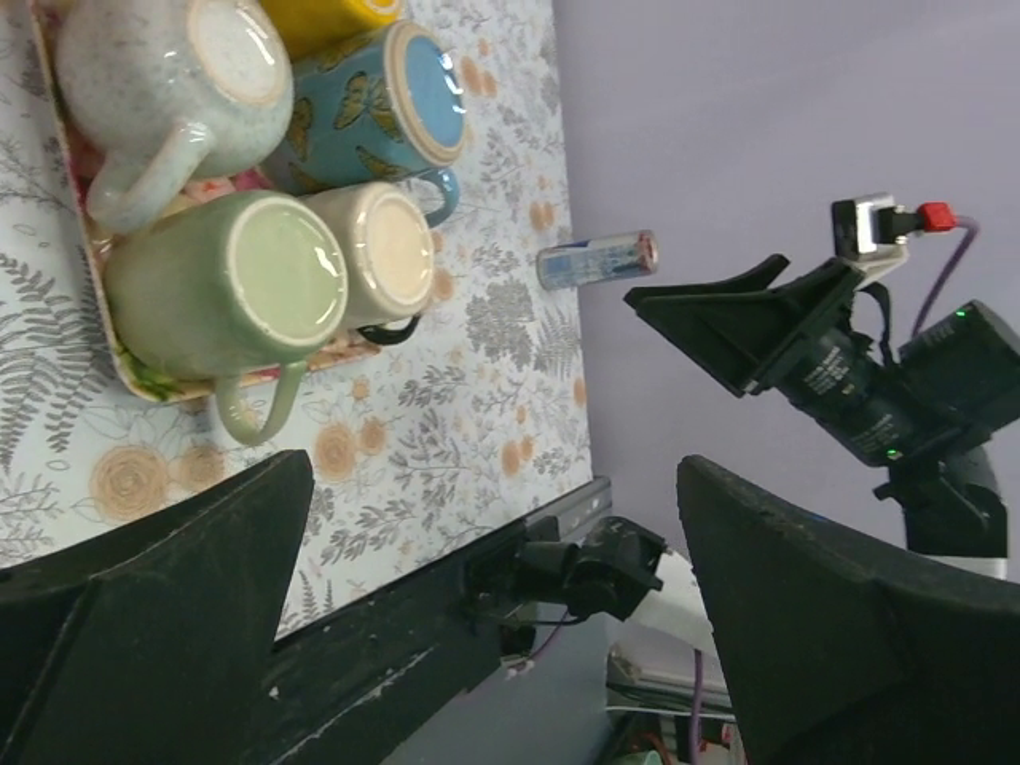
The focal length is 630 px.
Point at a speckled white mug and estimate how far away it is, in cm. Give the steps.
Location: (179, 86)
Edge pixels: (75, 122), (290, 75)
Span in the image = sqrt((290 - 75)^2 + (122 - 75)^2) = 220 px
True span ≈ 10.0 cm
Depth = focal length * true span / span in the image = 630 * 10.0 / 220 = 28.6 cm
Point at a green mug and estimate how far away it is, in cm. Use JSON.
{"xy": [228, 290], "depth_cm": 26.9}
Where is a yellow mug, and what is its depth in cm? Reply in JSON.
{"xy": [309, 24], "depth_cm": 37.2}
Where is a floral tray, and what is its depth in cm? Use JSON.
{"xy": [144, 381], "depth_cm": 32.2}
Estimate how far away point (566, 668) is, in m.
0.761
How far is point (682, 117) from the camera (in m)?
0.824
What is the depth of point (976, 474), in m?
0.405
